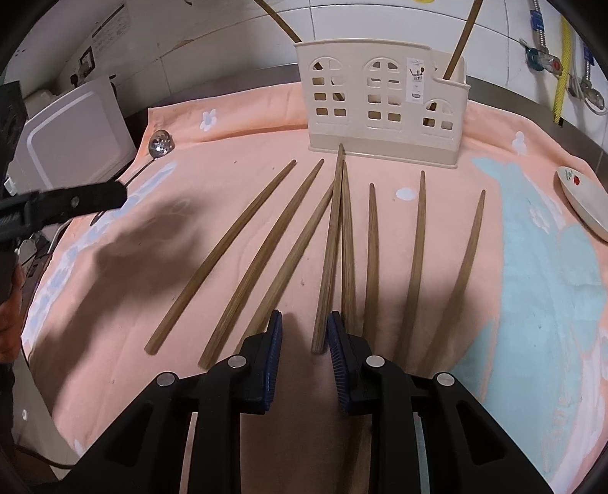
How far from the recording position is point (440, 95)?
0.177 metres

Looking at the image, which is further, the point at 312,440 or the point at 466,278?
the point at 466,278

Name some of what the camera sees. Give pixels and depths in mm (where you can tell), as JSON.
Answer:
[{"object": "peach towel", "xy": [196, 213], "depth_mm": 218}, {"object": "cream utensil holder", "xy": [384, 105], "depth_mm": 209}, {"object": "white appliance", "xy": [73, 140]}]

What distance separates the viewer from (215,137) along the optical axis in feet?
1.237

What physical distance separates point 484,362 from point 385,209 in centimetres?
14.0

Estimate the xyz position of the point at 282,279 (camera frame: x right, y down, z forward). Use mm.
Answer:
(-14, 20, 150)

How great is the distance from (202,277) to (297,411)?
11.1 centimetres

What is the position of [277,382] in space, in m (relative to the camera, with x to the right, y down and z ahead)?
(-0.013, 0.068, 0.105)

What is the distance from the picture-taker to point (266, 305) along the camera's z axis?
13.8 cm

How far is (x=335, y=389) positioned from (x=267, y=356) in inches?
1.76

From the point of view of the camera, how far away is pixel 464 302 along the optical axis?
12.0 cm

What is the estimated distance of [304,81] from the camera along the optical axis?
0.728ft

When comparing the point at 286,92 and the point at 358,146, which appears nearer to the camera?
the point at 358,146

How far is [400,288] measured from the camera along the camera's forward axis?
0.443 ft

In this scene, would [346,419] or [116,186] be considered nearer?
[346,419]

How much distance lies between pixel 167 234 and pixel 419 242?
0.221 meters

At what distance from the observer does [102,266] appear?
18.5cm

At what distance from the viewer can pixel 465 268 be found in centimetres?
13.6
